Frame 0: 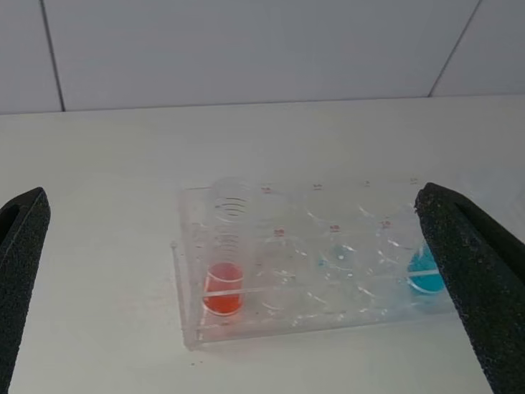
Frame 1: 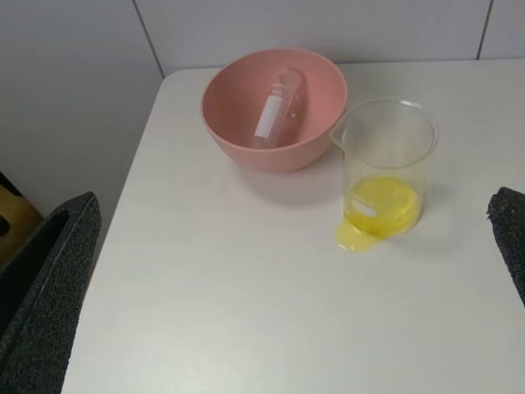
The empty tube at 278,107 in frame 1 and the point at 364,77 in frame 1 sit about 135 millimeters from each other.
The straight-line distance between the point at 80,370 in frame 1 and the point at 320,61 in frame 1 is 388 millimeters.
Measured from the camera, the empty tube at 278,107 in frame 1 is 538 millimeters away.
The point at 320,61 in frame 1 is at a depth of 523 millimeters.
